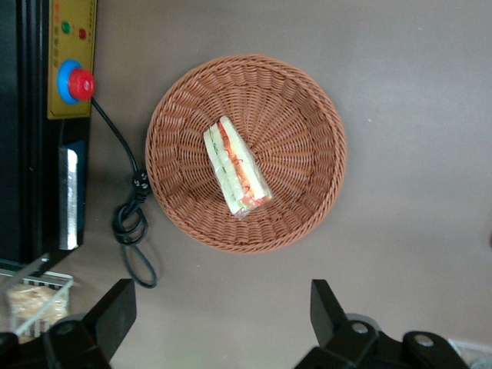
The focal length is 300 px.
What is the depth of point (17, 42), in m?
0.334
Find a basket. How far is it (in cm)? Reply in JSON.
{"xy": [307, 115], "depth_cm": 44.5}
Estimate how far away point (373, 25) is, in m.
0.428
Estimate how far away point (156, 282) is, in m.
0.556
